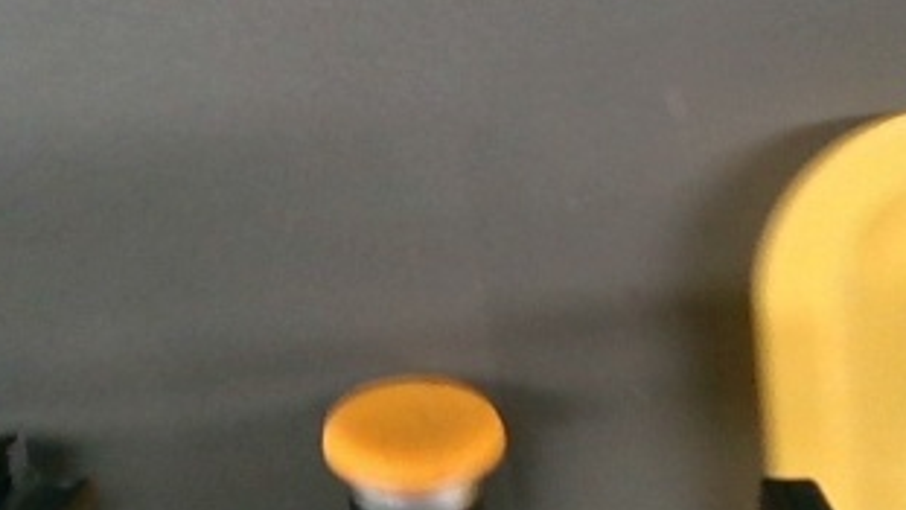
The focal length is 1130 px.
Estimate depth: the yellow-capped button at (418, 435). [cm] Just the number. 23.6
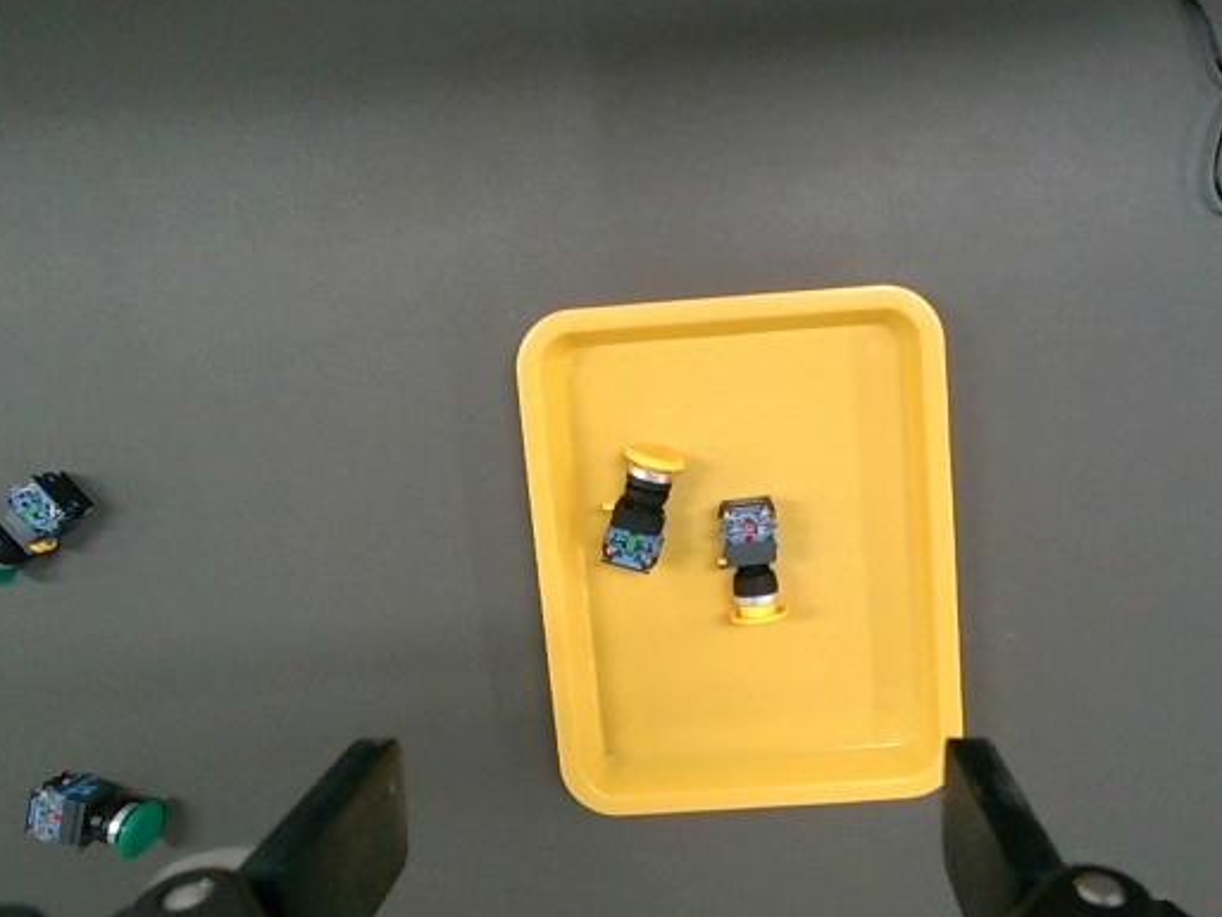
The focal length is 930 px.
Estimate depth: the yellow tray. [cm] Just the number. 59.9
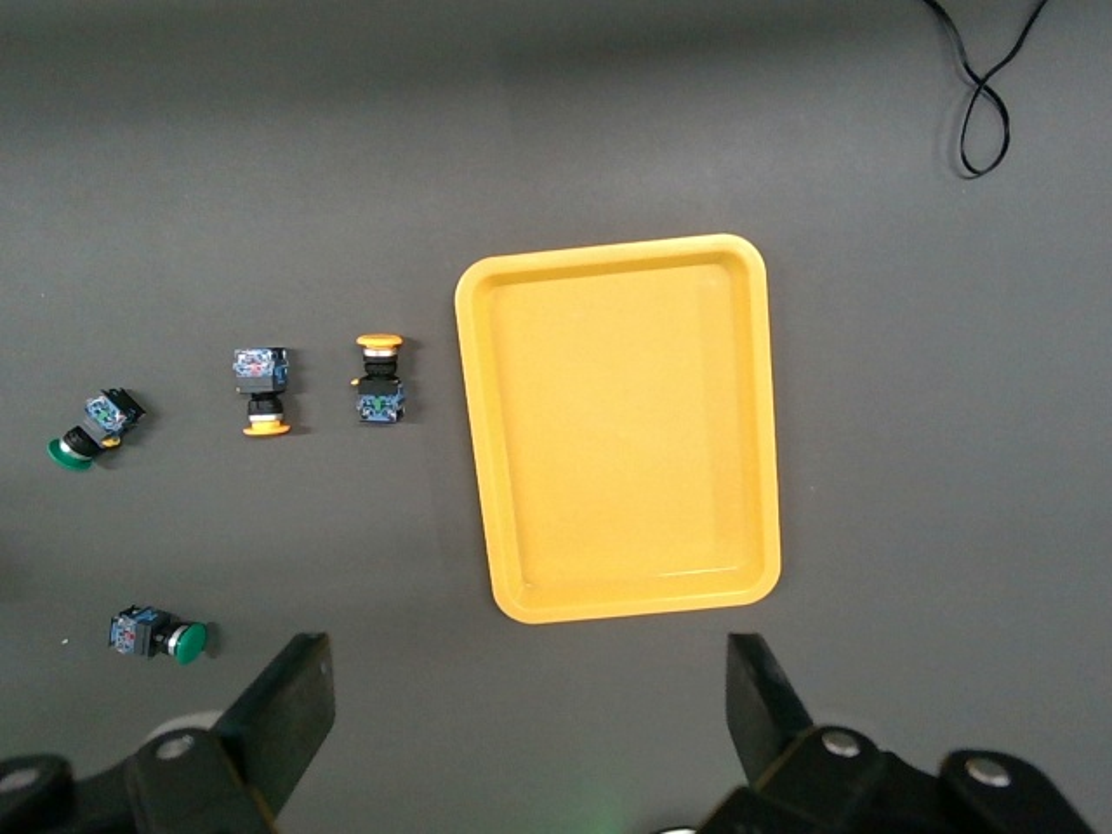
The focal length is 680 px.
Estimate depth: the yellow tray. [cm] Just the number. 60.9
